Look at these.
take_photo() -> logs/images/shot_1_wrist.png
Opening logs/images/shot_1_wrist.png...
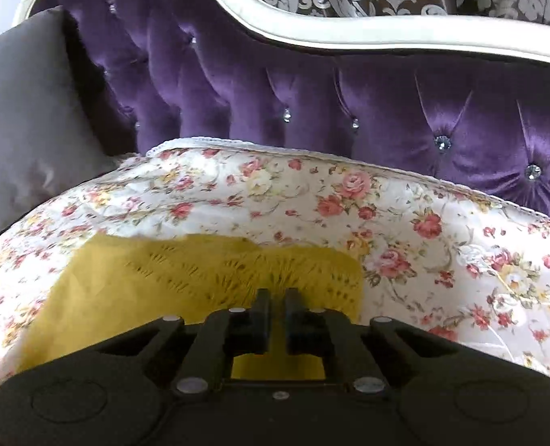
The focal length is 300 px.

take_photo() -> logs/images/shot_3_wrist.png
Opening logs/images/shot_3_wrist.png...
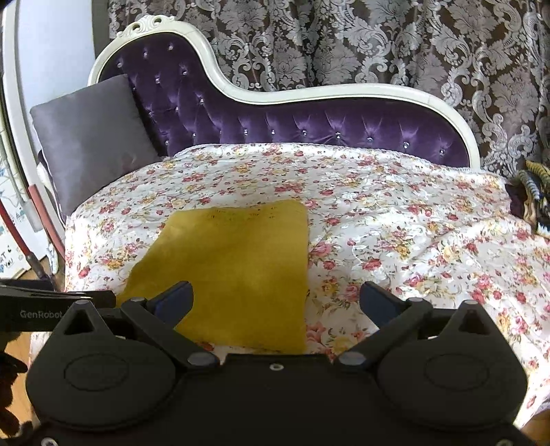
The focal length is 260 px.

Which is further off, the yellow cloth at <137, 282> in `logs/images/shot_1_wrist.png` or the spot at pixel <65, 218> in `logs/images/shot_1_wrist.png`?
the spot at pixel <65, 218> in `logs/images/shot_1_wrist.png`
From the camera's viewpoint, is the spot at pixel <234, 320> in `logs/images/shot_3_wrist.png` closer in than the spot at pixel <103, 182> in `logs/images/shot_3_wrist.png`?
yes
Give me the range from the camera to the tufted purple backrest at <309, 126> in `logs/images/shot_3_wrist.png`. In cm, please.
68.0 cm
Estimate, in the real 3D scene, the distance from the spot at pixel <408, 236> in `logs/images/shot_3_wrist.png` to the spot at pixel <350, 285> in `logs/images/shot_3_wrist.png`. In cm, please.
14.6 cm
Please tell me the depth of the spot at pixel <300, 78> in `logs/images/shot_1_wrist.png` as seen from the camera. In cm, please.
33.1 cm
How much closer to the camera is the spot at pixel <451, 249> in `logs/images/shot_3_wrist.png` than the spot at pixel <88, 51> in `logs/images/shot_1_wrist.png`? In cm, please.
8.9 cm
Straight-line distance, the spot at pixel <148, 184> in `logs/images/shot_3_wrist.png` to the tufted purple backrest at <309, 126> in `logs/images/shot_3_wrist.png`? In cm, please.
46.2 cm
